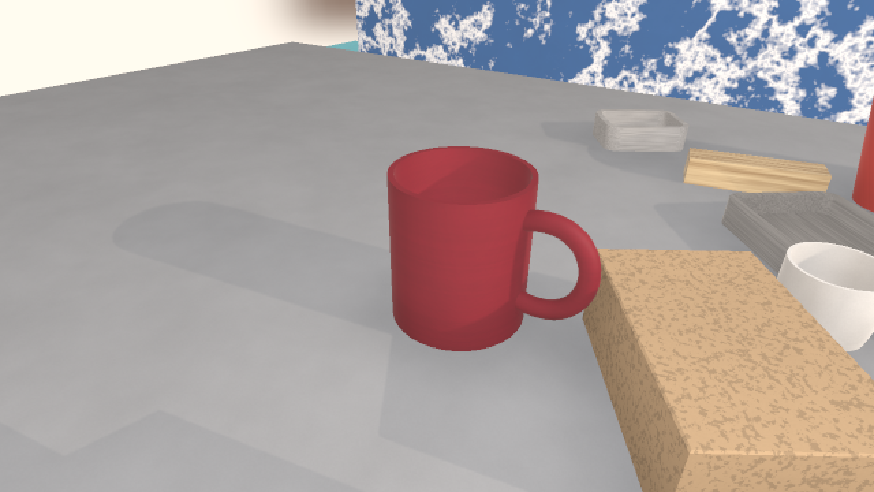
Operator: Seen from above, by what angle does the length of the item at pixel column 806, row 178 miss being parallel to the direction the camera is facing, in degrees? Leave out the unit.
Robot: 69
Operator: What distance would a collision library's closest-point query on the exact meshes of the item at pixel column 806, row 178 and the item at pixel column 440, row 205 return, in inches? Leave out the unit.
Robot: 8.8
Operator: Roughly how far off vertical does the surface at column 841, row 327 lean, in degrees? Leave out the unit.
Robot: 4
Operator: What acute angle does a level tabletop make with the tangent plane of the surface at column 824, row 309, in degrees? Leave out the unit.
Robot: 88
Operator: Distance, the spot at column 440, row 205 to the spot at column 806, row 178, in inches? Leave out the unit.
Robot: 13.3
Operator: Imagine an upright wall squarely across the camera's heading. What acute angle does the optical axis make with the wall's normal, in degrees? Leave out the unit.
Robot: 30
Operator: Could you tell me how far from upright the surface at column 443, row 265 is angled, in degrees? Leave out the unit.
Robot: 0
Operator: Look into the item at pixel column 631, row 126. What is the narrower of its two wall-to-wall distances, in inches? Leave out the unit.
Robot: 2.0
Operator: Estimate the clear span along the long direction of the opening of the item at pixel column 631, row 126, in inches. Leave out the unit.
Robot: 2.7
